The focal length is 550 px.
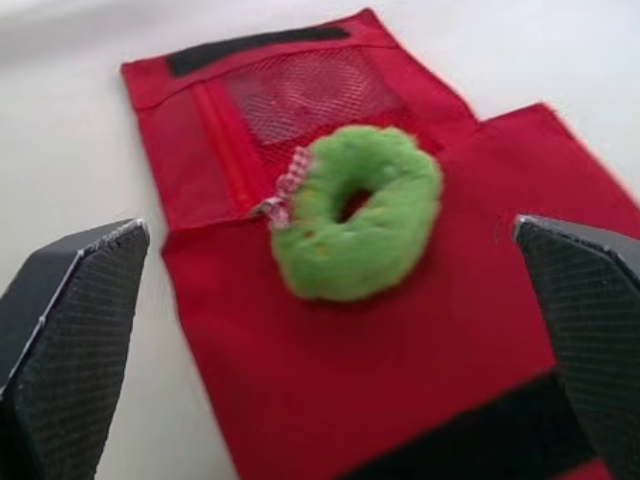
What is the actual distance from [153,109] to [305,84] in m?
0.094

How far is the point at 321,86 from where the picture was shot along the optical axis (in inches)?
13.00

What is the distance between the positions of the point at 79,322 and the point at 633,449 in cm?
7.3

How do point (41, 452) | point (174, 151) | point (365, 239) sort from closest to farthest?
point (41, 452)
point (365, 239)
point (174, 151)

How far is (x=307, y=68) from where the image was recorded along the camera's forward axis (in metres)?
0.341

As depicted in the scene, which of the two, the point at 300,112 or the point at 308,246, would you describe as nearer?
the point at 308,246

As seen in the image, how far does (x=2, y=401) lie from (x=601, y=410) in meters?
0.077

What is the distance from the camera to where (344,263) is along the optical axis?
0.643 feet

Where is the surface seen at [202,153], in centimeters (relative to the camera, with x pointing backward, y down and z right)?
(-29.3, -4.8, -6.4)

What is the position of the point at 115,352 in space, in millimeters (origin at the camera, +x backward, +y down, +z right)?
(-82, 17, -31)

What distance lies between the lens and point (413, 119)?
0.314 metres

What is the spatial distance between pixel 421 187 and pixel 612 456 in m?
0.142

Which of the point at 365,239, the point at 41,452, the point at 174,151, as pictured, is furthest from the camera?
the point at 174,151

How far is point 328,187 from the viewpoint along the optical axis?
0.217 metres

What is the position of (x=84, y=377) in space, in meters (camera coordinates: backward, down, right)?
(-0.070, 0.018, -0.031)

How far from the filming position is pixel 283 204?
213 millimetres

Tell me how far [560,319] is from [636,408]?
0.068ft

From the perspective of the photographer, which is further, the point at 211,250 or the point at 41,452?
the point at 211,250

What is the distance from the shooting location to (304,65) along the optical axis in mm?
343

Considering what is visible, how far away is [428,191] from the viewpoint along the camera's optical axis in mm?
214

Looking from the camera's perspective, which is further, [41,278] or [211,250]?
[211,250]

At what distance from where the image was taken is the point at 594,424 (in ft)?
0.274
